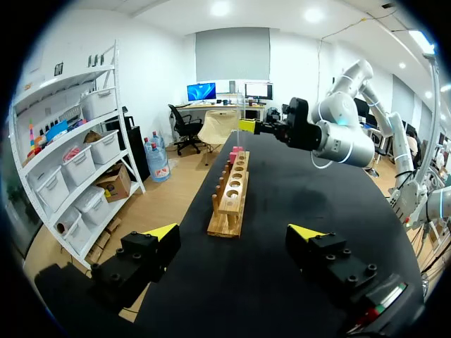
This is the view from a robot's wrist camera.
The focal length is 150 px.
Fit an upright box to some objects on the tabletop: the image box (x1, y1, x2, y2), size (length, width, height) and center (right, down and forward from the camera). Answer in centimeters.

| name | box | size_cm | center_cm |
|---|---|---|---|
| wooden test tube rack | [207, 151, 249, 237] | [22.0, 6.9, 8.5] | [1.8, 5.0, 35.4] |

